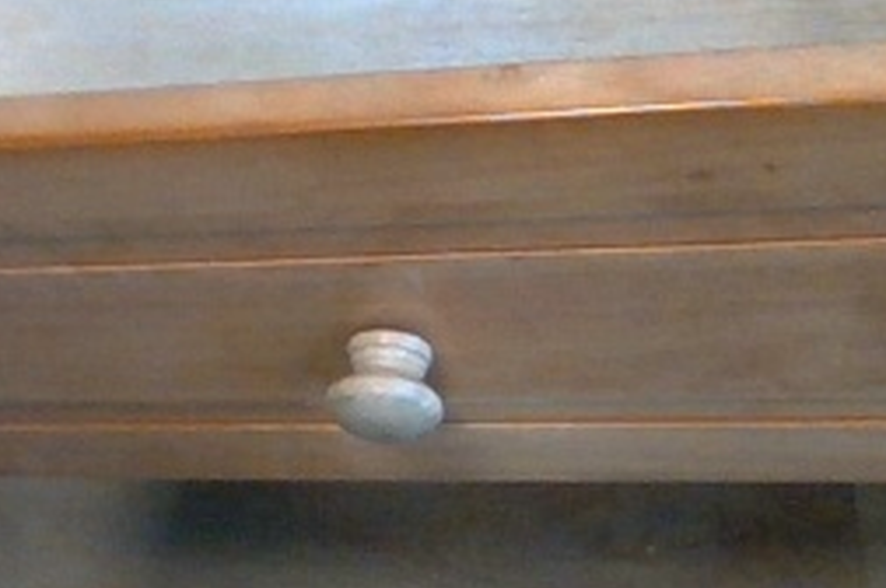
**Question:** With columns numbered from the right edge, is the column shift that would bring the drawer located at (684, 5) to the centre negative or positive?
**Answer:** positive

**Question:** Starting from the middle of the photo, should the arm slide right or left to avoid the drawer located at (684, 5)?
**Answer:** left

